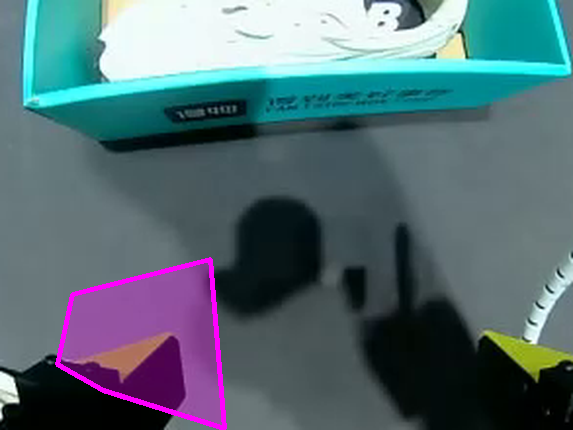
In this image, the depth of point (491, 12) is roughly 307 mm.
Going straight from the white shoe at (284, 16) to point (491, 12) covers 199 mm.
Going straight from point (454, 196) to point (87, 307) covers 361 mm.
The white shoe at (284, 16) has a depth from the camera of 253 mm.
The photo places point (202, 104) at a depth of 259 mm.
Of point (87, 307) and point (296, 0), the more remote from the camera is point (87, 307).
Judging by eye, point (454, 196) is 375 mm from the camera.
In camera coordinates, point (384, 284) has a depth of 370 mm.
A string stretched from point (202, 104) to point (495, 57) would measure 259 mm.
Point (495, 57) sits 319 mm from the camera.
